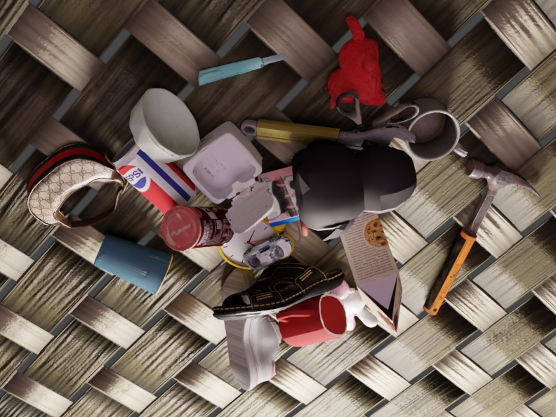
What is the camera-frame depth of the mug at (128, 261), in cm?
113.1
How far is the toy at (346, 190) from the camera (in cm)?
96.3
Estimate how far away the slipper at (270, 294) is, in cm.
111.1
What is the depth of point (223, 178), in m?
0.973
